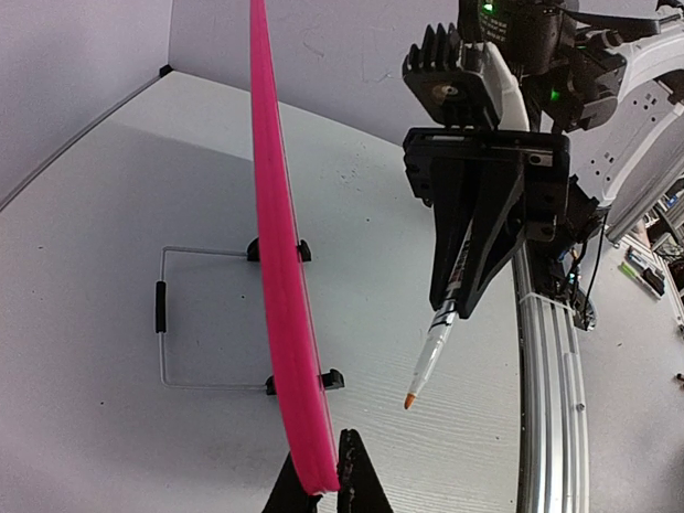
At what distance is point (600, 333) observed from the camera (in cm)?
51.5

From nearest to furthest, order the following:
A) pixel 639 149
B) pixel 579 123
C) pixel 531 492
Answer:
pixel 579 123 < pixel 531 492 < pixel 639 149

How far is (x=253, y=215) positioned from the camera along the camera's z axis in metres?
0.47

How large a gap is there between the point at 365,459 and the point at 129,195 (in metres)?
0.46

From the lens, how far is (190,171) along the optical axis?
481mm

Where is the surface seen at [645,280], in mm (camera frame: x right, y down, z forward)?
(696, 57, 666)

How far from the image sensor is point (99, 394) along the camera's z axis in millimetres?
277

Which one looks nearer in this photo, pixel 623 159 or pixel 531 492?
pixel 531 492

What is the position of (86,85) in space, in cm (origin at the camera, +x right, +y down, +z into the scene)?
(-40.9, -27.5, 46.4)

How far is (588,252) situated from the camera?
0.59m

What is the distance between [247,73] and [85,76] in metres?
0.32

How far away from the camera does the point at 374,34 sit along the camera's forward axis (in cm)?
57.0

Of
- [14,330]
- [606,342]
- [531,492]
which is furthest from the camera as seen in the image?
[606,342]

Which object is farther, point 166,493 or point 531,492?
point 531,492

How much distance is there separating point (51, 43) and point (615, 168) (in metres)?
0.80

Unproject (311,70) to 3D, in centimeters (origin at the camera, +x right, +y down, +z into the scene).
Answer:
(-5.5, -34.7, 64.0)

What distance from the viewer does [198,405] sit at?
305 mm

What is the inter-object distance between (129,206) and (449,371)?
43.3cm

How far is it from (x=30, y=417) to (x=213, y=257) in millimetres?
263

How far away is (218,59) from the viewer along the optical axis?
0.65 meters

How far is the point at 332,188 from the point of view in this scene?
1.779 ft

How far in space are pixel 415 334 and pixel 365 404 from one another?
0.11 meters

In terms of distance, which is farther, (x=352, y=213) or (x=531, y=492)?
(x=352, y=213)
